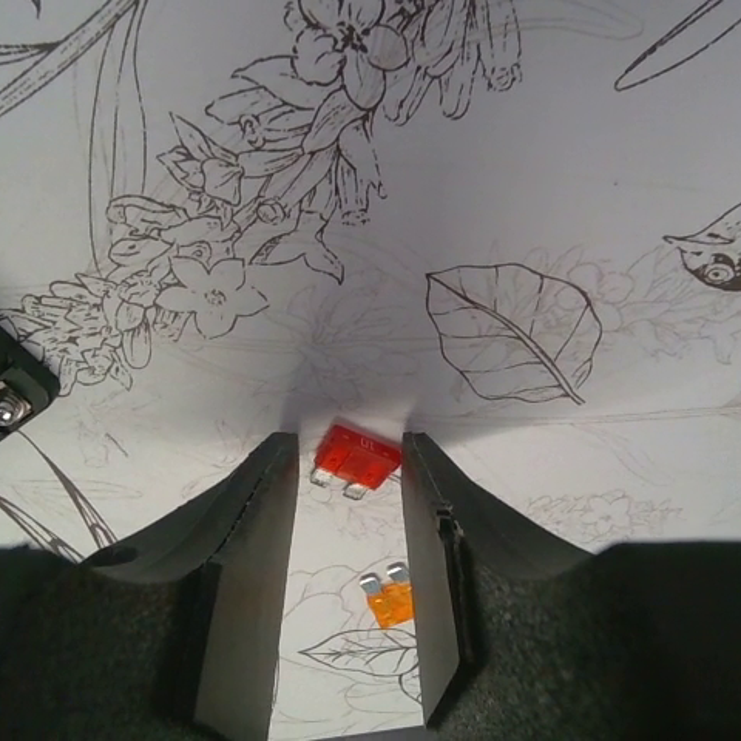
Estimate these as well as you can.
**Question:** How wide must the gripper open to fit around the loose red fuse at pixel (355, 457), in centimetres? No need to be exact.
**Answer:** 2

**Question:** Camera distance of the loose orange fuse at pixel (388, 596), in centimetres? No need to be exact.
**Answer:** 18

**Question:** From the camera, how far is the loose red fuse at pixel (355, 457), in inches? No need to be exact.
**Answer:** 6

